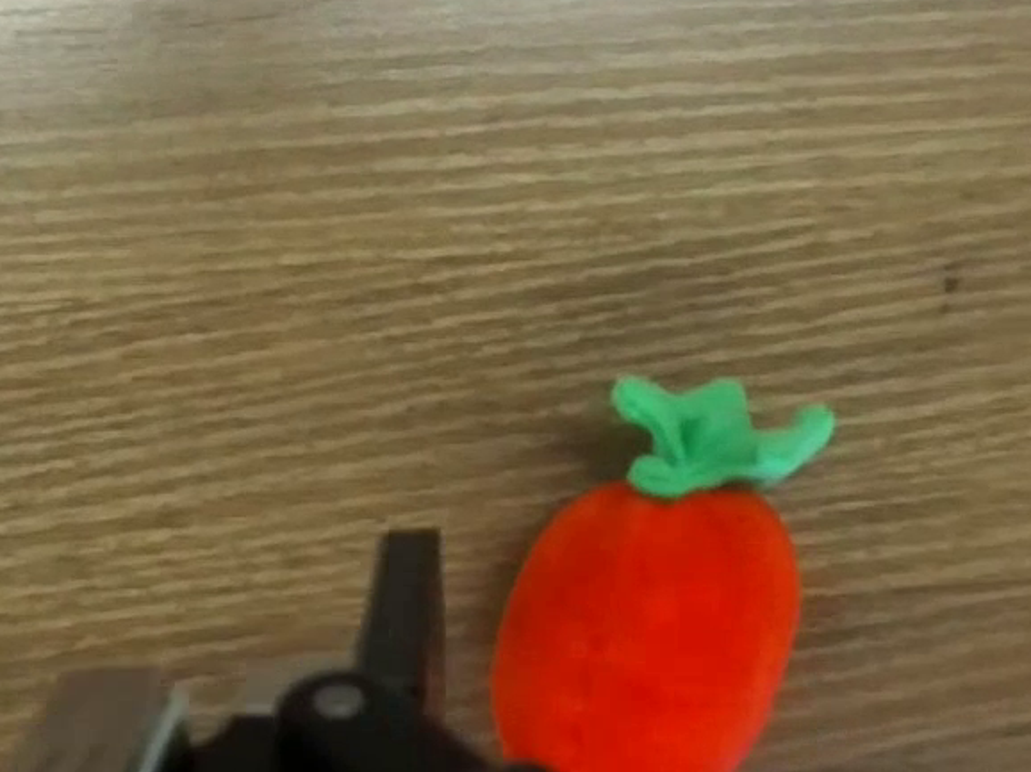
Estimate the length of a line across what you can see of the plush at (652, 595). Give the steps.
Actual size ≈ 4.6 cm
Opposite edges: (526, 557), (793, 637)
Apparent size = sqrt((793 - 526)^2 + (637 - 557)^2) = 279 px
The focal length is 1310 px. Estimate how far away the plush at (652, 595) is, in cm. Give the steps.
Distance = focal length * actual size / apparent size = 1310 * 4.6 / 279 = 21.6 cm
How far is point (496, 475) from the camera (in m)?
0.237
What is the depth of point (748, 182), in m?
0.233
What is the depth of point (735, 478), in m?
0.218
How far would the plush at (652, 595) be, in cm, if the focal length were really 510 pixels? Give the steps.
Distance = focal length * actual size / apparent size = 510 * 4.6 / 279 = 8.4 cm
